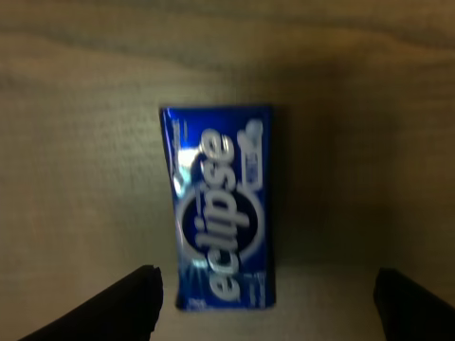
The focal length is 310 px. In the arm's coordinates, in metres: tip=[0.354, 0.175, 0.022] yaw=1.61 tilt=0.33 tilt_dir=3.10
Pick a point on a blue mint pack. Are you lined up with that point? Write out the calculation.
Blue mint pack: at (223, 223)
Going straight down, the gripper lands at: (272, 254)
Offset right in the image ≈ -0.018 m
Offset up in the image ≈ 0.012 m
Image right, in the arm's axes = (cos(yaw), sin(yaw)) = (cos(1.61), sin(1.61)) = (-0.039, 0.999)
Image up, in the arm's axes = (-sin(yaw), cos(yaw)) = (-0.999, -0.039)
Move = offset right × image right + offset up × image up = -0.018 × (-0.039, 0.999) + 0.012 × (-0.999, -0.039) = (-0.011, -0.018) m
Goal = tip + move = (0.354, 0.175) + (-0.011, -0.018) = (0.343, 0.157) m
Length of the move = √((-0.011)² + (-0.018)²) = 0.021 m
Lined up (within 0.02 m)? 0.021 ≥ 0.02, so no
